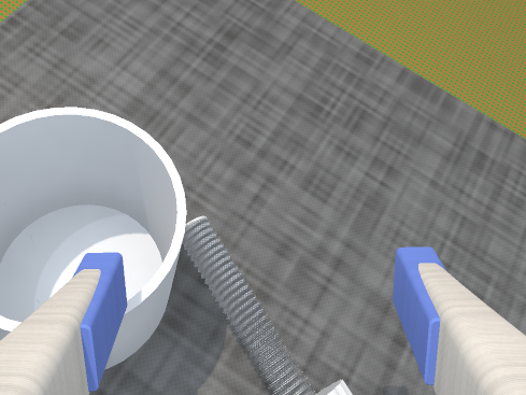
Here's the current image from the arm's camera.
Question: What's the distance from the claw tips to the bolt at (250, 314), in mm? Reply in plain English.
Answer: Straight-line range from the fingertips to the bolt at (250, 314): 81 millimeters.

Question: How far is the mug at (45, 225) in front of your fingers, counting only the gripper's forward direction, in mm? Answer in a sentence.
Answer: The mug at (45, 225) lies ahead of the gripper tips, along the gripper axis, by 93 millimeters.

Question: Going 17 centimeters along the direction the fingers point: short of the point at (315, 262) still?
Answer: no

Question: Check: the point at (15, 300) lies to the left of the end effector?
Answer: yes

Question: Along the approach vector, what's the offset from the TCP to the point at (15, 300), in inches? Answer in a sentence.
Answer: Measured along the approach axis, the fingertips are short of the point at (15, 300) by 2.7 inches.

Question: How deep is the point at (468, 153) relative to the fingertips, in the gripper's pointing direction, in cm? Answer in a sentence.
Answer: Moving straight along its axis, the tool tip reaches the level of the point at (468, 153) after 16.7 centimeters.

